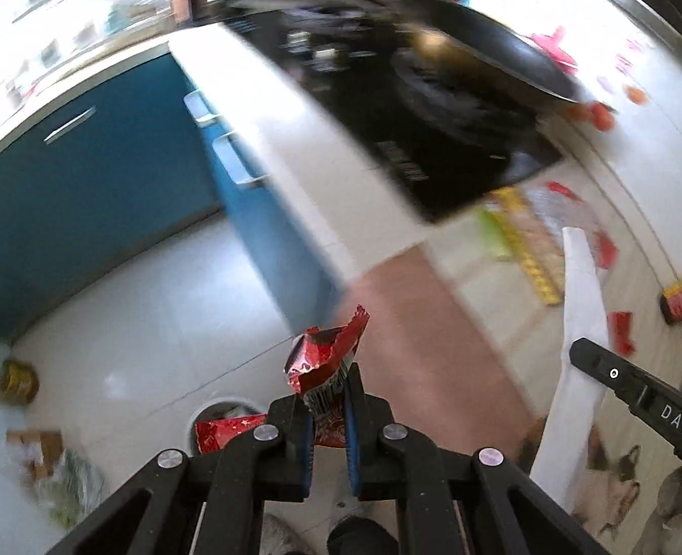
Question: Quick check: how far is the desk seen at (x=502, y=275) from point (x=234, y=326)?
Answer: 88.3 cm

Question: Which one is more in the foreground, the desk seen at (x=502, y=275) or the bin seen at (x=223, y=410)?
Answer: The desk

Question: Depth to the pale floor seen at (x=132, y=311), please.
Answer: 94.8 cm

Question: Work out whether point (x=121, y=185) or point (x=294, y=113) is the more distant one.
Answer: Point (x=121, y=185)

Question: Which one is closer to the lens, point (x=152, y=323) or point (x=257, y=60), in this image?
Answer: Point (x=257, y=60)

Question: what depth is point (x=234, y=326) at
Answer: 98.7 cm

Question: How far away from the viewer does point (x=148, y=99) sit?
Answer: 56.6 cm

